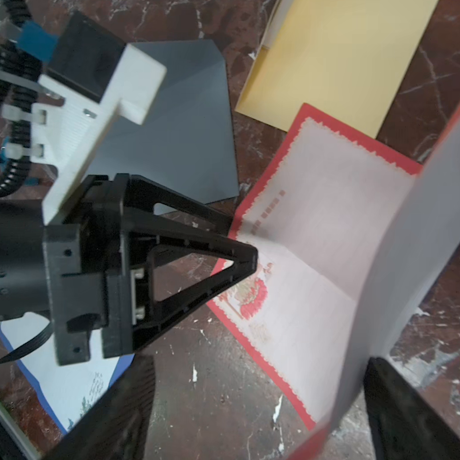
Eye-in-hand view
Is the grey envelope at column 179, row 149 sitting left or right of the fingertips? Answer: Left.
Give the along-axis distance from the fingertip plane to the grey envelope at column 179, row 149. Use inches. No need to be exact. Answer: Around 8 in.
